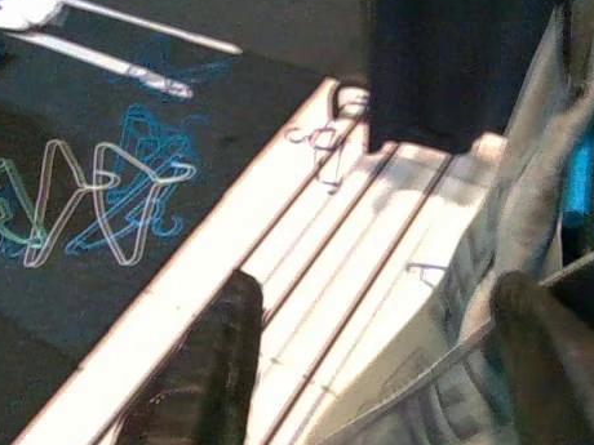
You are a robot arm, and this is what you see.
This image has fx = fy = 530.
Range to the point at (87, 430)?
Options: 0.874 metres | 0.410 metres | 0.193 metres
0.874 metres
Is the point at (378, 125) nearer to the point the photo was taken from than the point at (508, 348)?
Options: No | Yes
No
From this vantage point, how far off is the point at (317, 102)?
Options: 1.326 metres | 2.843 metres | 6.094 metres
1.326 metres
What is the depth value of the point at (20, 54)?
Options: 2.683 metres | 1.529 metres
1.529 metres
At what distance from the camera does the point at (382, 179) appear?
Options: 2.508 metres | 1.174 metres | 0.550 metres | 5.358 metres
1.174 metres
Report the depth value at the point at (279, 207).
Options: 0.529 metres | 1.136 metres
1.136 metres
